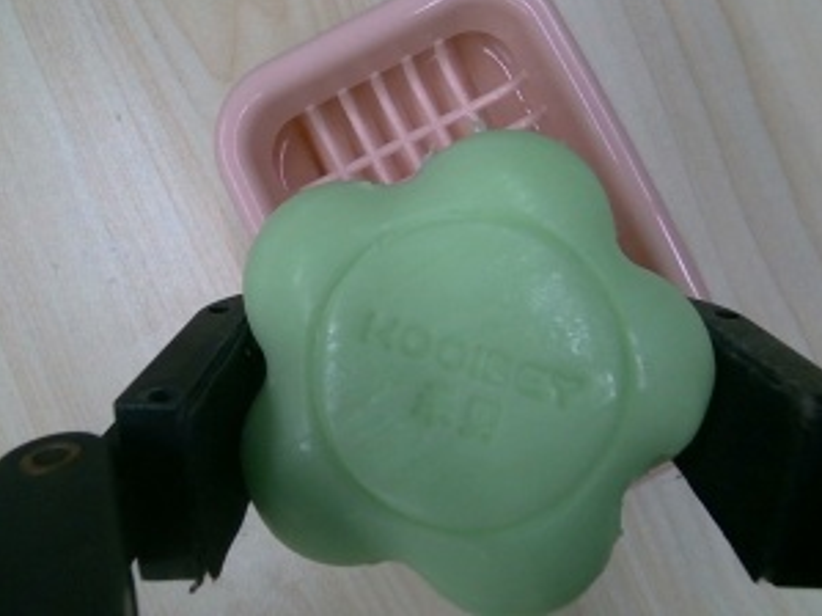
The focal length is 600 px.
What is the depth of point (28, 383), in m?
0.17
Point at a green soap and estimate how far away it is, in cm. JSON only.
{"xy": [487, 389], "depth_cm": 7.0}
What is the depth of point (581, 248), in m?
0.07
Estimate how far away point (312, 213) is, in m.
0.08
